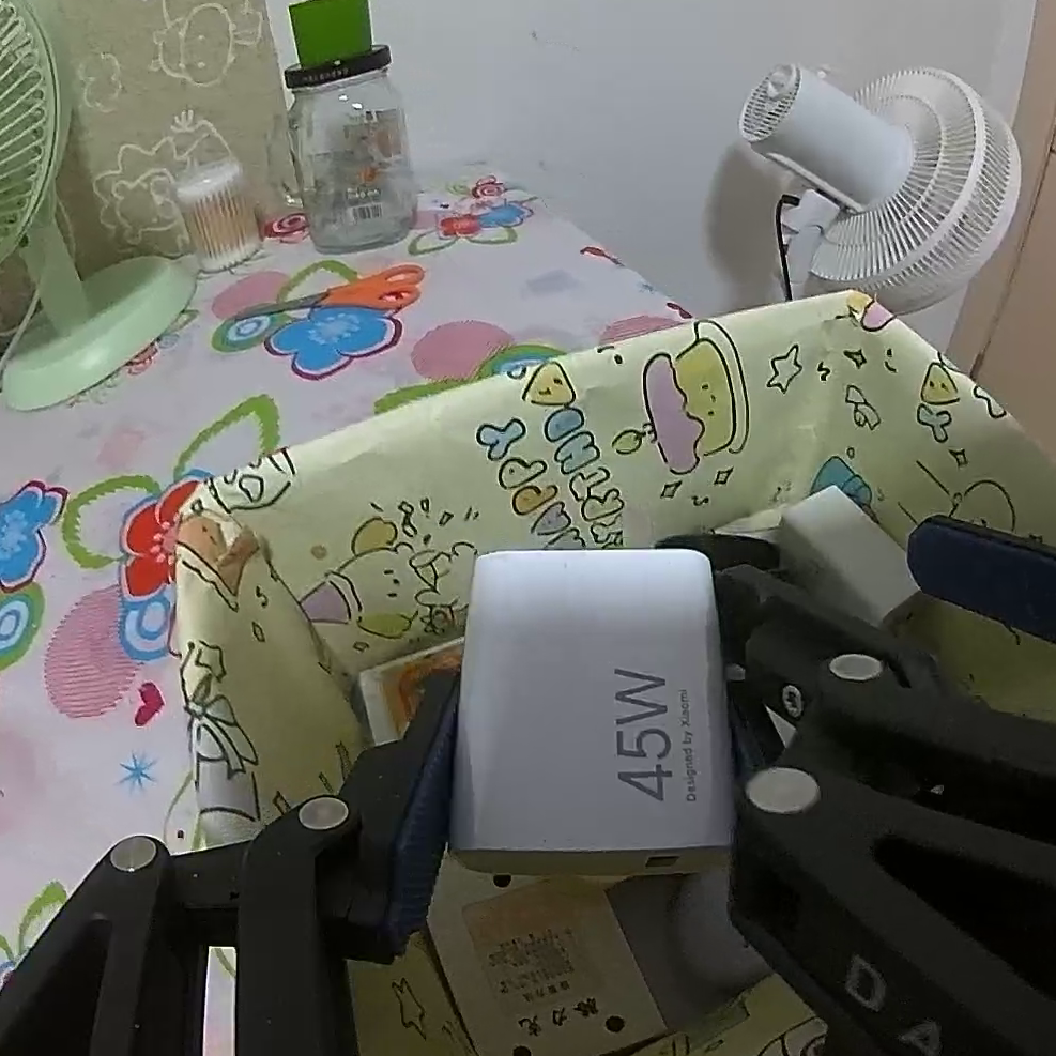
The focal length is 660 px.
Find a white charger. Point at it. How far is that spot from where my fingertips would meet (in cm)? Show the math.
Where the fingertips would meet: at (586, 691), depth ~ 13.1 cm
White charger: at (594, 760), depth ~ 9.7 cm
Ahead = object depth - fingertip depth = 9.7 - 13.1 = -3.4 cm
Right of the fingertips ~ 0.1 cm
Down from the fingertips ~ 0.2 cm
Straight-line distance = sqrt(ahead**2 + right**2 + down**2) = sqrt((-3.4)**2 + 0.1**2 + 0.2**2) = 3.4 cm
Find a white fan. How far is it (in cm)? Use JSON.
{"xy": [909, 165], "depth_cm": 51.3}
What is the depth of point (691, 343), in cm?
16.4
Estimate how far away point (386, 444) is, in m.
0.14
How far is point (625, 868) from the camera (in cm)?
9.8
